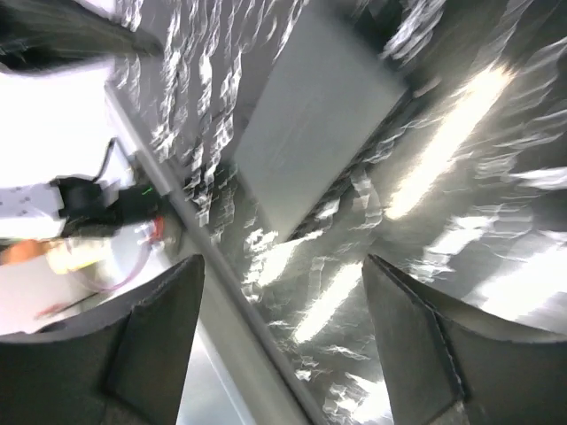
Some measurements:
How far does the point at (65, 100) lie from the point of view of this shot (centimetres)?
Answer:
68.7 cm.
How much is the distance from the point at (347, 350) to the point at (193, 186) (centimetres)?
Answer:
28.7 cm.
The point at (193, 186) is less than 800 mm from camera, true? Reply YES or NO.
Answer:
YES.
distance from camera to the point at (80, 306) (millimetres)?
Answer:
2230 mm.
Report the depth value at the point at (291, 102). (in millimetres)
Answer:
261 mm.
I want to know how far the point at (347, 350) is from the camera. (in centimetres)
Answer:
29.8 cm.
